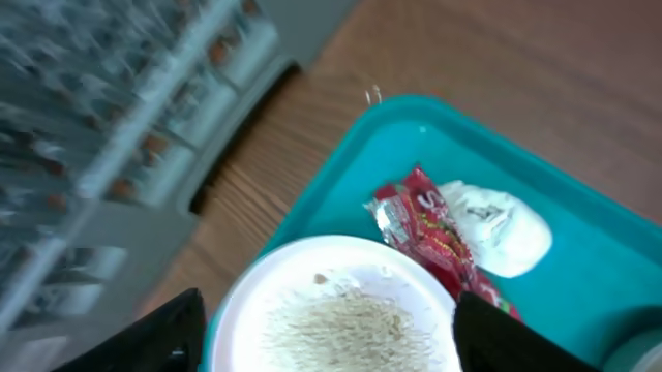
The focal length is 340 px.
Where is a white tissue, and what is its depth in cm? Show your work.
Position in the image: (504, 231)
Endpoints: (481, 188), (526, 272)
Size in pixels = √((526 - 481)² + (272 - 188)²) = 95 px
Actual size ≈ 5.5 cm
Distance from the camera = focal length × actual size / size in pixels = 340 × 5.5 / 95 = 19.7 cm
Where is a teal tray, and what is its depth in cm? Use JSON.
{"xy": [587, 299], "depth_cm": 21.5}
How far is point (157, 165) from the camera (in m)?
0.228
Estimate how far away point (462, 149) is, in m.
0.247
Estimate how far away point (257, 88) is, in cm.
25.2
